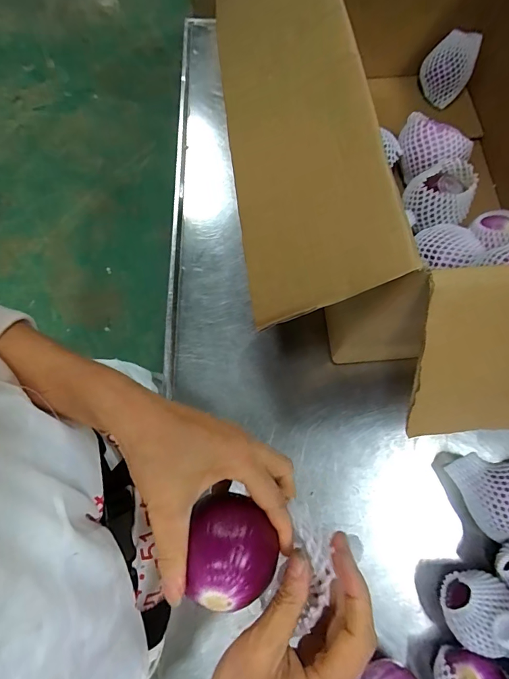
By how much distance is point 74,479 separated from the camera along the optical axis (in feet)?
0.833

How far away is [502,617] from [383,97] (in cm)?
72.9

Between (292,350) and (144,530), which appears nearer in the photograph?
(144,530)

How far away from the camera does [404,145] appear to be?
557 mm

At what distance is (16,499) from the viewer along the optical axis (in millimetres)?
194

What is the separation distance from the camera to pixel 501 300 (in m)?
0.284

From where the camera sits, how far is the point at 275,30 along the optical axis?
15.03 inches

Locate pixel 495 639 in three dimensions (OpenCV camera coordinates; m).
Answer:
(0.232, 0.289, 0.375)

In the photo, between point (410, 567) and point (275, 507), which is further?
point (410, 567)

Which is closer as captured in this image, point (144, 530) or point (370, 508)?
point (144, 530)

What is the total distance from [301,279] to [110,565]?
0.251 m

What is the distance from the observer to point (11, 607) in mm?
172

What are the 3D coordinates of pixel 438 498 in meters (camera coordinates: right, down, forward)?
(0.232, 0.200, 0.490)

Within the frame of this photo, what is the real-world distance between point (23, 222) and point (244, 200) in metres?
1.514

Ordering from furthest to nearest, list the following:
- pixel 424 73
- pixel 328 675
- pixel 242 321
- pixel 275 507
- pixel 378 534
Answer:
1. pixel 424 73
2. pixel 242 321
3. pixel 378 534
4. pixel 275 507
5. pixel 328 675

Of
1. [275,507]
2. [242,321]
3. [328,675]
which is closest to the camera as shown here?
[328,675]

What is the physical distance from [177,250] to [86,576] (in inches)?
18.04

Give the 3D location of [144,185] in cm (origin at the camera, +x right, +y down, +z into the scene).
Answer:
(-44.9, -62.5, 158.5)

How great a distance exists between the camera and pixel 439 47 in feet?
1.941

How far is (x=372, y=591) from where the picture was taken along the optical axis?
45.5 cm

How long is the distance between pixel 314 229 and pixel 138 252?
4.265 feet

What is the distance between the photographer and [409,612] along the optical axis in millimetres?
447

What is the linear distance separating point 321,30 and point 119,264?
50.70 inches
